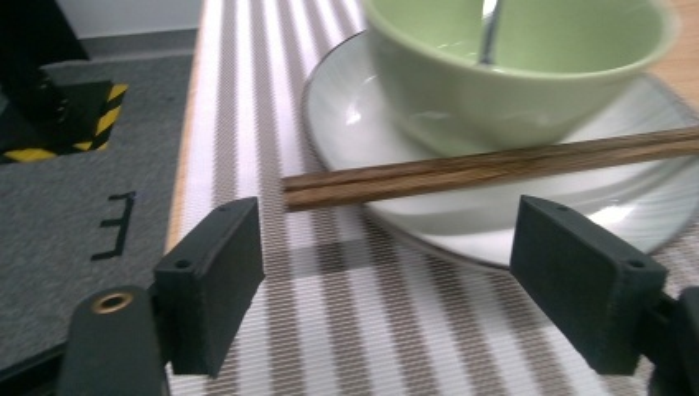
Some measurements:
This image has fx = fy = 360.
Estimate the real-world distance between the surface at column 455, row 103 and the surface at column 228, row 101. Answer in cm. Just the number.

15

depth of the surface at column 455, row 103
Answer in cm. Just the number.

13

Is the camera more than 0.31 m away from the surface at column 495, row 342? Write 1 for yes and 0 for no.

0

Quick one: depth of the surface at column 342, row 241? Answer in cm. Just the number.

16

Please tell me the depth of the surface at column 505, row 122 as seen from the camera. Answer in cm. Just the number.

13

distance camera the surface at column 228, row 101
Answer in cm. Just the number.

22

